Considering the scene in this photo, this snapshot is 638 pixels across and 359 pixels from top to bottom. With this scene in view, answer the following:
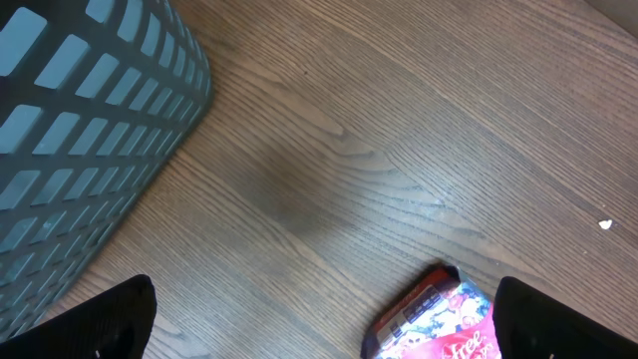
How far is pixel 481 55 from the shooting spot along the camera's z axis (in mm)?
342

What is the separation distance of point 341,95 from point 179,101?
162 mm

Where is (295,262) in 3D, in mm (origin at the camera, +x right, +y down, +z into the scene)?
(-27, 89, 351)

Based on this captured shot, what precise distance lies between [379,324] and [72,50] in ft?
1.10

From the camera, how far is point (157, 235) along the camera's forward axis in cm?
35.6

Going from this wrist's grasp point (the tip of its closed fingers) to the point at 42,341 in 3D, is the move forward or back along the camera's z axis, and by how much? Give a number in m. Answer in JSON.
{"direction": "back", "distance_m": 0.033}

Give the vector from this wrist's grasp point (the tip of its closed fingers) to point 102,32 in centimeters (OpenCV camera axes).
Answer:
(-9.8, -10.1, 5.0)

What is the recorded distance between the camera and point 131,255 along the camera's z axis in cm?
35.7

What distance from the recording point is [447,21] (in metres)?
0.34

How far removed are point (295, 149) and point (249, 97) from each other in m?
0.07

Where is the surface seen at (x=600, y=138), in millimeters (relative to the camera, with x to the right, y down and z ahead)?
(296, -45, 339)

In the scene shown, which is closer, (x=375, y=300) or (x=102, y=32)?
(x=102, y=32)

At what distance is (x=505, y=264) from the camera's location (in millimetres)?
344

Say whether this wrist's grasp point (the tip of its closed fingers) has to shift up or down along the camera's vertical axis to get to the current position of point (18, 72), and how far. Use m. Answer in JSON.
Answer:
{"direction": "up", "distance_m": 0.074}

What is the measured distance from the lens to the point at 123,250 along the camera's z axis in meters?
0.36

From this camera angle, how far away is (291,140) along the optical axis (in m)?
0.35

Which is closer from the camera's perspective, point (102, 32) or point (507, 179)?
point (102, 32)

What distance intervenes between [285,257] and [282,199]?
0.206ft

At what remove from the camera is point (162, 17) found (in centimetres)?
19.4

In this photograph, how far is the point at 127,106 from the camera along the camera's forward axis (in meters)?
0.20

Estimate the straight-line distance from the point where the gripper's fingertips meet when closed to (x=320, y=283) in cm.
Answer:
26.7

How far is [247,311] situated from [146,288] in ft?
0.94

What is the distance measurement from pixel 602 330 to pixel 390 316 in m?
0.29

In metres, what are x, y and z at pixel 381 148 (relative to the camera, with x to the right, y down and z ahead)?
(0.065, -0.035, 0.346)

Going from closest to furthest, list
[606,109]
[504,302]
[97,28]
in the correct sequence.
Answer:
[504,302], [97,28], [606,109]

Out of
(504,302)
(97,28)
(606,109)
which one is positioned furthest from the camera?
(606,109)

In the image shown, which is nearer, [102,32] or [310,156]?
[102,32]
